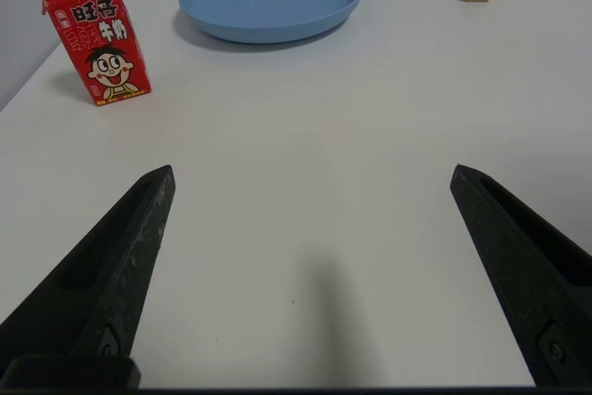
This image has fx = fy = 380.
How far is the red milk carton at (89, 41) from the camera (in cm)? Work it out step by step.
Physical size ~ 5.1 cm
Opposite edges: (65, 48), (133, 30)
Apparent size = sqrt((133 - 65)**2 + (48 - 30)**2) = 70 px
Distance from the camera = focal length * physical size / apparent size = 380 * 5.1 / 70 = 27.7 cm
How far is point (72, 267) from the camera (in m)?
0.079
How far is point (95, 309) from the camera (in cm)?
6.8
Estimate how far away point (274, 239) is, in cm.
21.4
